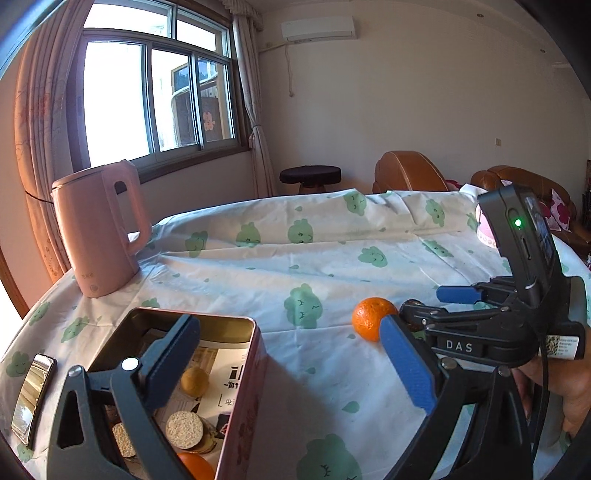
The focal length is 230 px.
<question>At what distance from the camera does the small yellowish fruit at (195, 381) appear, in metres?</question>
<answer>0.152</answer>
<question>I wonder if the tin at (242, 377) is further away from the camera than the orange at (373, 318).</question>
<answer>no</answer>
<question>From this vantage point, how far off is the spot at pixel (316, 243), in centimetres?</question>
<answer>37.6</answer>
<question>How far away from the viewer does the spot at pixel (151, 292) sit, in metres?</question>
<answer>0.296</answer>
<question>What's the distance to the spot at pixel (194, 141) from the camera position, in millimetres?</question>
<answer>1574</answer>
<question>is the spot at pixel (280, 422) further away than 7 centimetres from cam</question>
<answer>yes</answer>
